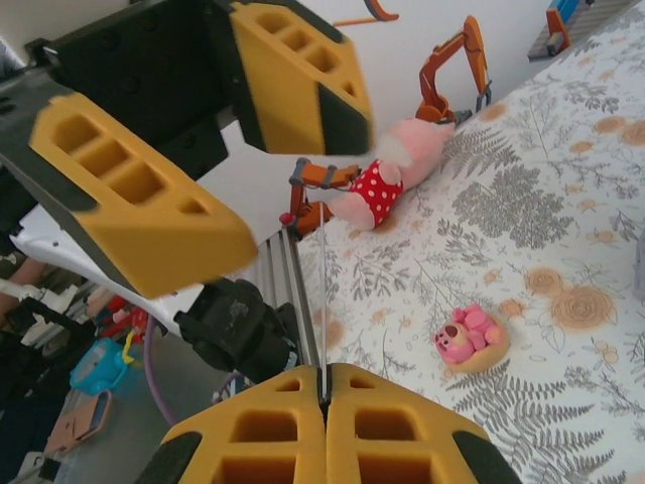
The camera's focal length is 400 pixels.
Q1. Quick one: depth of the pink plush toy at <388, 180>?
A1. 0.546 meters

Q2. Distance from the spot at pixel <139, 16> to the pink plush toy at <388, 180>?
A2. 0.441 meters

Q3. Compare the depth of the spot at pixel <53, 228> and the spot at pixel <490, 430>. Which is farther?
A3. The spot at pixel <53, 228>

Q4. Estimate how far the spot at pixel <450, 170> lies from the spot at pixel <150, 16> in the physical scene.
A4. 0.495 meters

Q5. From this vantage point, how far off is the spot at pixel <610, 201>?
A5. 0.382 meters

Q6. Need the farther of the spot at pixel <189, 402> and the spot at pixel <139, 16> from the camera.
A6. The spot at pixel <189, 402>

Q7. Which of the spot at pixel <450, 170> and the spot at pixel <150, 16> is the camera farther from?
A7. The spot at pixel <450, 170>

